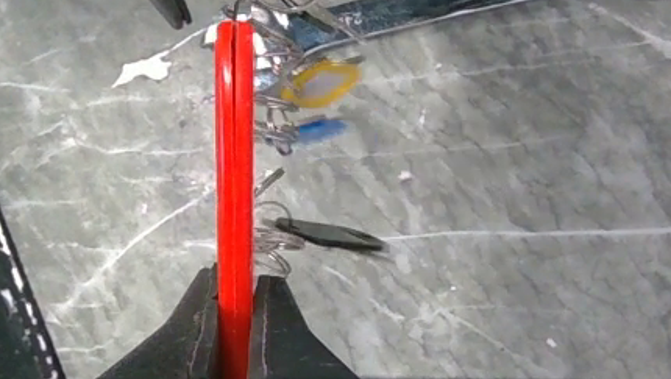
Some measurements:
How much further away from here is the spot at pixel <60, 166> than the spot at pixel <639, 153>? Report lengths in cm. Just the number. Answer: 7.5
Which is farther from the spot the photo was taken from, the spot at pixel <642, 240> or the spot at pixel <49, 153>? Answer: spot at pixel <49, 153>
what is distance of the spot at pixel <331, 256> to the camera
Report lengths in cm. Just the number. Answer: 33.4
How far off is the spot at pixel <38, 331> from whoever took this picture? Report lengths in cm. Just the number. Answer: 37.8
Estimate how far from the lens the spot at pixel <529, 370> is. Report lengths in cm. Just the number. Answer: 31.1
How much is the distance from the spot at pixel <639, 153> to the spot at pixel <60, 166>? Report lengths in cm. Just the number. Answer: 29.6
